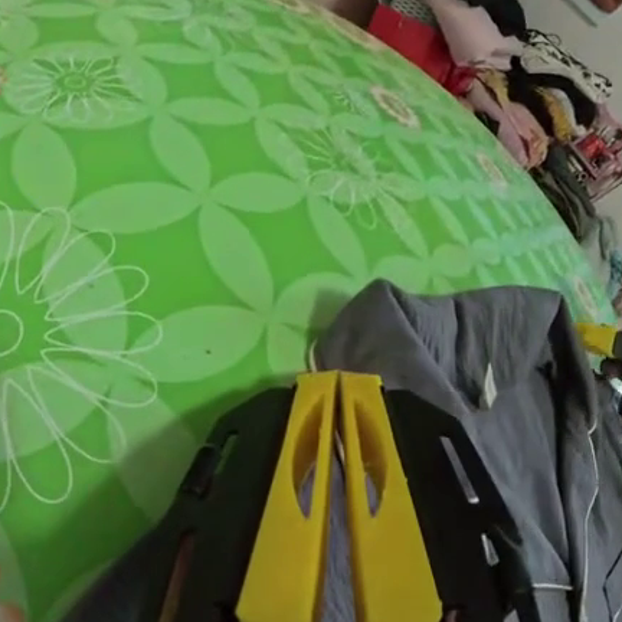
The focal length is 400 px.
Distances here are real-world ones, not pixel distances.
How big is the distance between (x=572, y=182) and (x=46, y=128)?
179.7cm

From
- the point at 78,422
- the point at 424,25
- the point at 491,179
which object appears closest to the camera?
the point at 78,422

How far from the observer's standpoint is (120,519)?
0.406 ft

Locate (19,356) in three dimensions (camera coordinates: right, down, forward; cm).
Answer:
(-11.4, 1.3, 13.4)

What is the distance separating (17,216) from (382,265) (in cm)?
21.8

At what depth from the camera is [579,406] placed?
304 millimetres

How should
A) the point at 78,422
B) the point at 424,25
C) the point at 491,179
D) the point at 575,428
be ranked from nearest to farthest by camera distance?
the point at 78,422 < the point at 575,428 < the point at 491,179 < the point at 424,25

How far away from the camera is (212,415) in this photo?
0.163 metres

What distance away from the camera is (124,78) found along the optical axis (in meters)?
0.246

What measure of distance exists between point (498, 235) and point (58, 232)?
1.370 feet

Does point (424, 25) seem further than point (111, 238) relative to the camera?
Yes

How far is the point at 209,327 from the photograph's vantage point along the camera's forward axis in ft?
0.604

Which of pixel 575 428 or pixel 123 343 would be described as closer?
pixel 123 343

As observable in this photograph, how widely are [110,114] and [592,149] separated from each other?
206.1 centimetres

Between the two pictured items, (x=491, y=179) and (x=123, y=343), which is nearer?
(x=123, y=343)

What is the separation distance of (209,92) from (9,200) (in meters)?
0.177

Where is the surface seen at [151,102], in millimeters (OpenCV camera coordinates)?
(-105, -142, 246)

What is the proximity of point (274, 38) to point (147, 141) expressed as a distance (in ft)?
0.889

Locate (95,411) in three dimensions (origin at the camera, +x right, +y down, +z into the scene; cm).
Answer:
(-8.3, 3.6, 14.0)

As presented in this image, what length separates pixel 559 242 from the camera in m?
0.580

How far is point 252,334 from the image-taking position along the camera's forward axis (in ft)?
0.637

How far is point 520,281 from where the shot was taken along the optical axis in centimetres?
39.7

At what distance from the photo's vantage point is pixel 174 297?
0.602 feet
